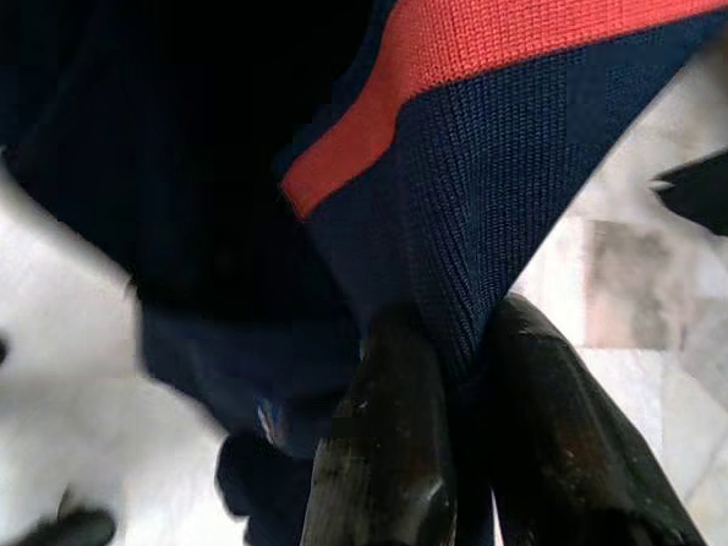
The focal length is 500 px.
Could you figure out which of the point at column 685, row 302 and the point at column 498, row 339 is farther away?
I'd go with the point at column 685, row 302.
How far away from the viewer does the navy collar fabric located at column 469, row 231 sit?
Its depth is about 7.1 centimeters.
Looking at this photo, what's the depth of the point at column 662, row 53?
That's 6.8 centimeters.
